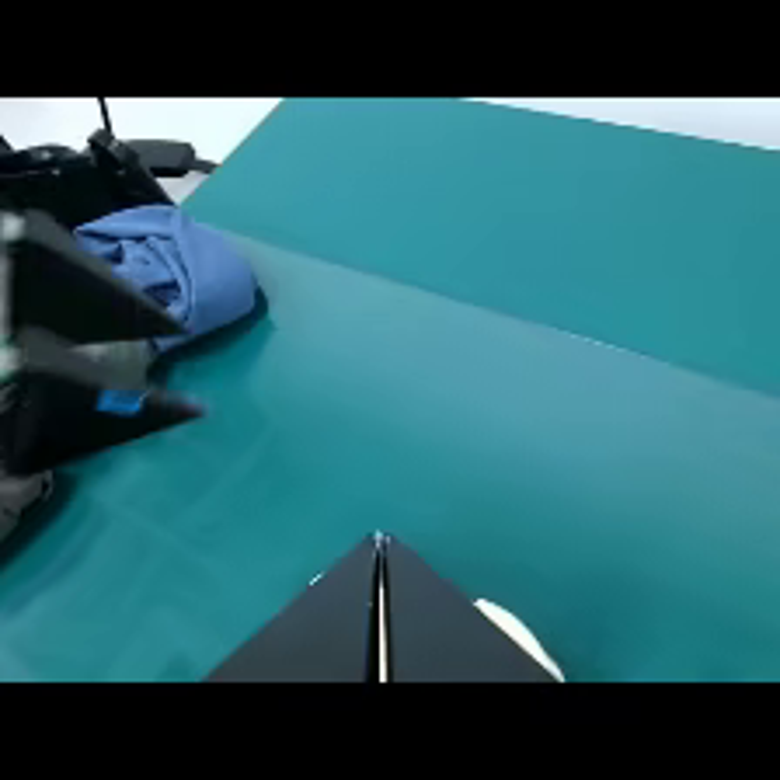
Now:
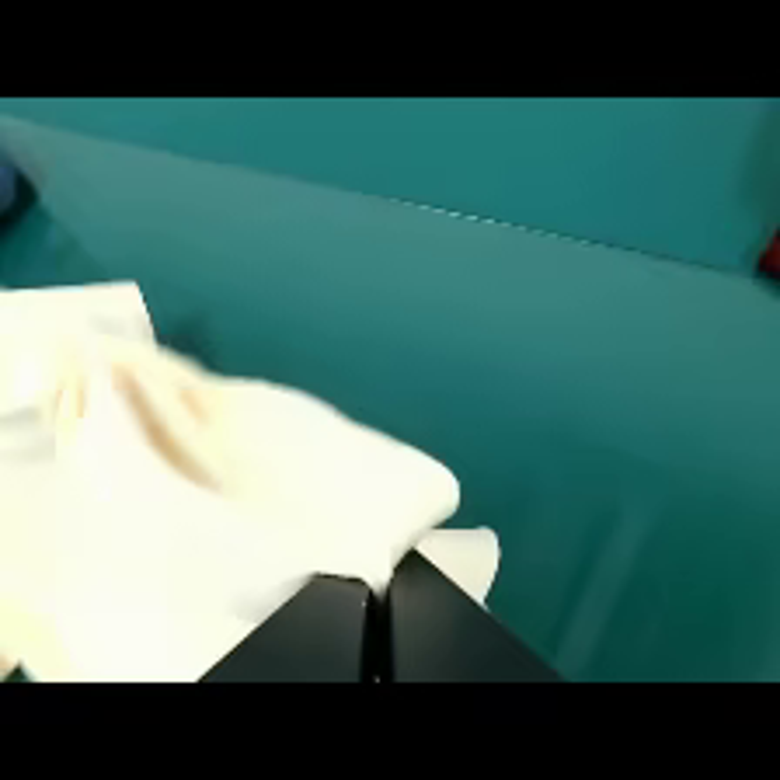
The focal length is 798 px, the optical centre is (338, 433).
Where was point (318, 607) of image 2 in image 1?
on the gripper
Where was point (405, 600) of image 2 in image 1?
on the gripper
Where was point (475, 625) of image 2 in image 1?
on the gripper
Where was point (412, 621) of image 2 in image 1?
on the gripper
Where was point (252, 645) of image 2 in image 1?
on the gripper
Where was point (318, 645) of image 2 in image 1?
on the gripper
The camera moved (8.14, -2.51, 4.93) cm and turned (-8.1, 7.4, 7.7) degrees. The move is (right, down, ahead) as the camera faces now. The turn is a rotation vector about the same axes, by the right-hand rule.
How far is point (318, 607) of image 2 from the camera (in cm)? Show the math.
Match in image 1: it moves with the camera, so can't triangulate
Estimated depth ≈ 12.8 cm
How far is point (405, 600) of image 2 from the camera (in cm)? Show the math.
Match in image 1: it moves with the camera, so can't triangulate
Estimated depth ≈ 13.2 cm
